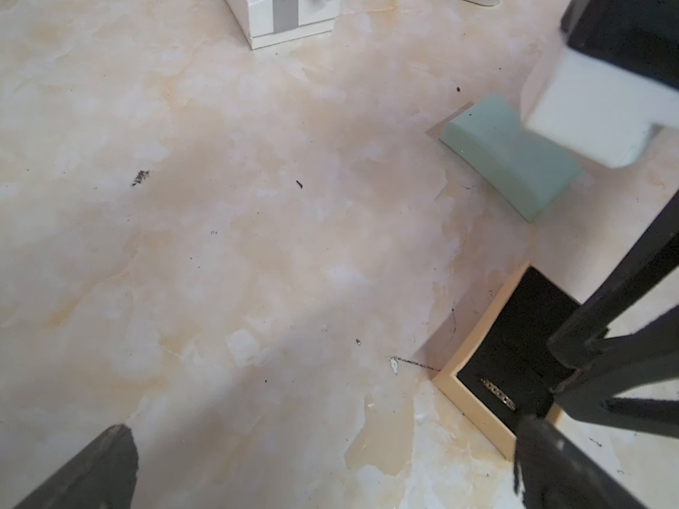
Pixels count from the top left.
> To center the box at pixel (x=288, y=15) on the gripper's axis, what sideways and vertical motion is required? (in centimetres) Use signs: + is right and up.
[-2.5, 8.5]
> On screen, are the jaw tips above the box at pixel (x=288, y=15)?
no
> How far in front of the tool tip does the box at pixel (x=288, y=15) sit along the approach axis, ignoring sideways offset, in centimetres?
26.6
